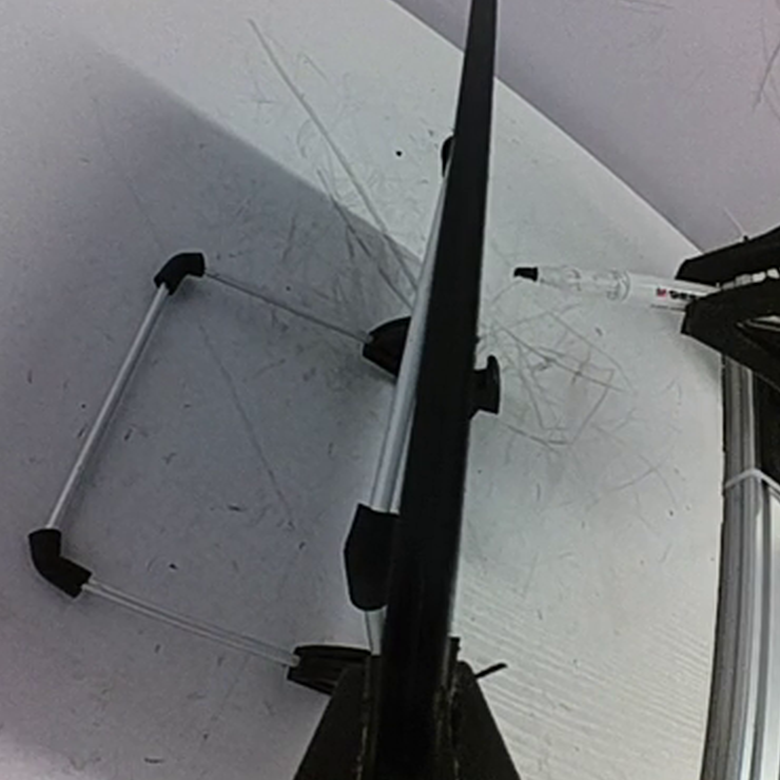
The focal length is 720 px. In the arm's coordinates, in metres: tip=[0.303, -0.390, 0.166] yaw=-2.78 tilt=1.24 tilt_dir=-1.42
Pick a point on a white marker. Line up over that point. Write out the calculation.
White marker: at (620, 287)
Going straight down, the gripper lands at: (162, 761)
Error right in the picture ≈ 0.082 m
Error up in the picture ≈ 0.129 m
Picture right, in the arm's axes = (cos(yaw), sin(yaw)) = (cos(-2.78), sin(-2.78)) = (-0.935, -0.354)
Picture up, in the arm's axes = (-sin(yaw), cos(yaw)) = (0.354, -0.935)
Move = error right * picture right + error up * picture up = 0.082 * (-0.935, -0.354) + 0.129 * (0.354, -0.935) = (-0.031, -0.150) m
Goal = tip + move = (0.303, -0.390) + (-0.031, -0.150) = (0.272, -0.540) m
Distance to move = sqrt((-0.031)^2 + (-0.150)^2) = 0.153 m
Lined up before moving (within 0.02 m)? 0.153 >= 0.02, so no
